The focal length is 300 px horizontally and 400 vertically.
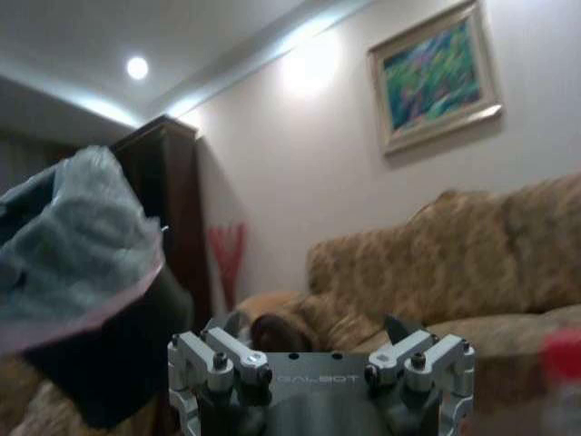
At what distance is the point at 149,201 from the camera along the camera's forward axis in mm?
2804

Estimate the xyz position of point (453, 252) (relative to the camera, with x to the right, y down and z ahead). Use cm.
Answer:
(97.2, 13.2, 177.1)

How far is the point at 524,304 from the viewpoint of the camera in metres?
1.557

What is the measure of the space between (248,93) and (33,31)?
173.7cm

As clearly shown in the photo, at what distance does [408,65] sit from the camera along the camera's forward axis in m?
2.235

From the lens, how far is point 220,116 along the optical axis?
9.966 feet

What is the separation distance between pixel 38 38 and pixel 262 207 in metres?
2.109

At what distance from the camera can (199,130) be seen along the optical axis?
315.6cm

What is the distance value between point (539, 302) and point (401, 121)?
1246 mm

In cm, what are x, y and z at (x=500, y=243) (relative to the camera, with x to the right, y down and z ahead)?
(119.4, 8.6, 167.5)

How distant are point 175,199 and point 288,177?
1060mm

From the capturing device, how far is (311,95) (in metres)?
2.599

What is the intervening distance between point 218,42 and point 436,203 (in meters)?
2.233

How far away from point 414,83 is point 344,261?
1149 millimetres

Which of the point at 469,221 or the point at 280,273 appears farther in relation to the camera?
the point at 280,273

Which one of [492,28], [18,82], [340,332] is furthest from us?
[18,82]

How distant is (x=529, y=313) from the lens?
5.070 ft

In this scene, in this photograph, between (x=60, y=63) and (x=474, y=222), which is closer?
(x=474, y=222)

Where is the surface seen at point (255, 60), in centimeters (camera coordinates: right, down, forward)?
(-35.9, -119.1, 286.2)

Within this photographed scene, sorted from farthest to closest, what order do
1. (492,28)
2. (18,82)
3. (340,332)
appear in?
(18,82) > (492,28) > (340,332)

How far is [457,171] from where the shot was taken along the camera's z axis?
6.852 ft

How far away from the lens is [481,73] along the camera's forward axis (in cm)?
202.1

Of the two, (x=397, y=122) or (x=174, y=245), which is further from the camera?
(x=174, y=245)
